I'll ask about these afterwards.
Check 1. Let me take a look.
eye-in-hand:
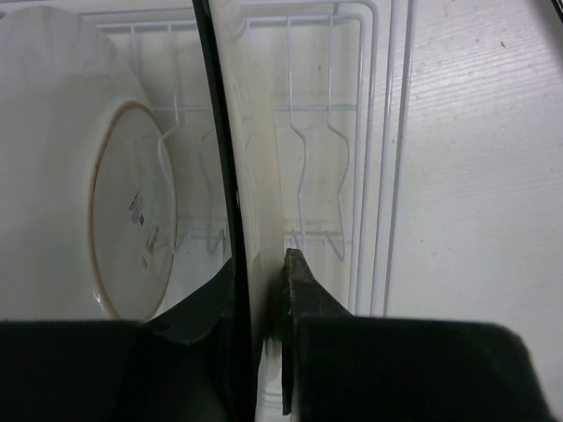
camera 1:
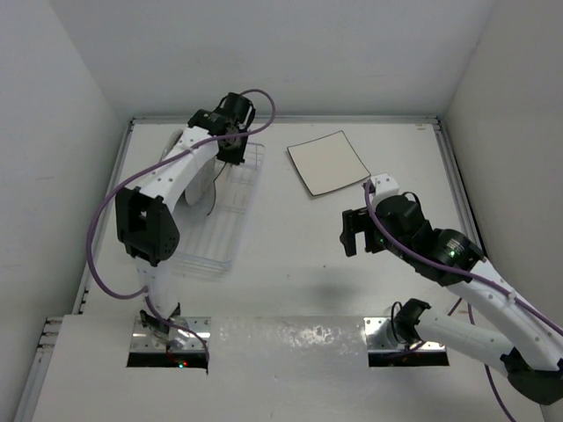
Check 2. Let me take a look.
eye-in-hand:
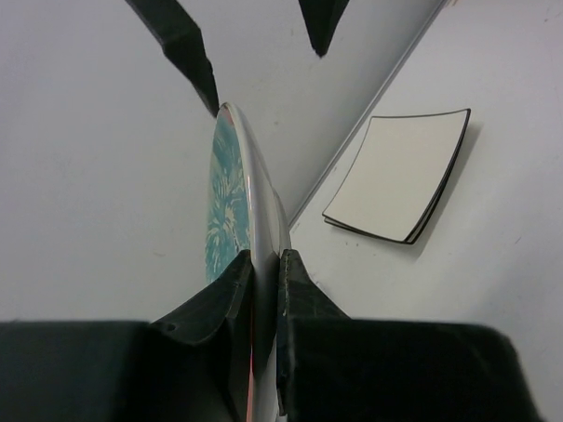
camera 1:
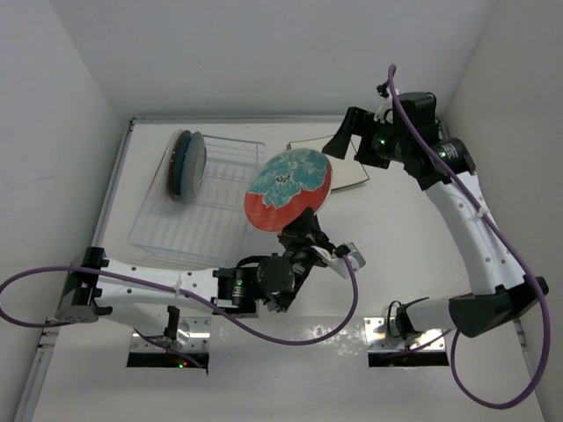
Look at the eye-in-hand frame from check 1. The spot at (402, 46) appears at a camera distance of 10.7 inches.
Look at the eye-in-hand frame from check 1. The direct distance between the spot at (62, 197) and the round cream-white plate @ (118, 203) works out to 1.5 inches.
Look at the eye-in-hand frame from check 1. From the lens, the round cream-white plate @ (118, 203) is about 7.1 inches away.
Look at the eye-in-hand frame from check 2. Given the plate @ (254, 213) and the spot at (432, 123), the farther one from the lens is the spot at (432, 123).
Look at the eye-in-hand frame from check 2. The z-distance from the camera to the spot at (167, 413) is 1.8 inches.
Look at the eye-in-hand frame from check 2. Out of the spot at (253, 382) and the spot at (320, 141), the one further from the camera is the spot at (320, 141).
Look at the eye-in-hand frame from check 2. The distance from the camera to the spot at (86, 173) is 27.6 inches.
